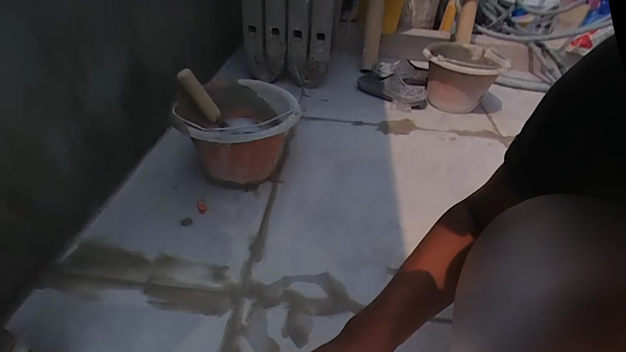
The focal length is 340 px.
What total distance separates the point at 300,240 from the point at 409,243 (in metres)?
0.210

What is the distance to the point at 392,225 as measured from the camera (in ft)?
2.310

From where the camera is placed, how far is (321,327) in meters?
0.512

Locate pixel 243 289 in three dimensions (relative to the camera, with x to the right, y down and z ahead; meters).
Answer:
(-0.112, 0.185, 0.556)

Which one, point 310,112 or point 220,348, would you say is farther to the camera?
point 310,112

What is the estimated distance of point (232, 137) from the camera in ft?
1.957

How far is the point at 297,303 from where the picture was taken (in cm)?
53.9

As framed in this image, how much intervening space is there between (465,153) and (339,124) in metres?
0.352

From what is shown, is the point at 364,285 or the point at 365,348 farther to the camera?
the point at 364,285

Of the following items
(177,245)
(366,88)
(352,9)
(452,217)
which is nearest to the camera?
(452,217)

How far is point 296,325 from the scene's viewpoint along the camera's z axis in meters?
0.512

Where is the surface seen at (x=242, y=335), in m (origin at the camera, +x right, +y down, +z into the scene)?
(-0.101, 0.229, 0.492)

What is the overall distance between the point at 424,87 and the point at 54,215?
1085 millimetres

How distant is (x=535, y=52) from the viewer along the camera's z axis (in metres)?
1.408

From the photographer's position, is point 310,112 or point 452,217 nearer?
point 452,217

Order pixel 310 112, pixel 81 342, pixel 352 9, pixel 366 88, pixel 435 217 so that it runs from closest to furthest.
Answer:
pixel 81 342 → pixel 435 217 → pixel 310 112 → pixel 366 88 → pixel 352 9

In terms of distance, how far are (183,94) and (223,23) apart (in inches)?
6.35

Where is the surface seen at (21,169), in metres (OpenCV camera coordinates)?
(-0.415, -0.009, 0.488)

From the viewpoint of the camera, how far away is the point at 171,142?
66.1 cm

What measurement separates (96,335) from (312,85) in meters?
0.939

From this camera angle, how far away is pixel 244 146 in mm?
624

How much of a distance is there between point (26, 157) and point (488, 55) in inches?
48.70

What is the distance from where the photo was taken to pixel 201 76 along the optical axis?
1.050 m
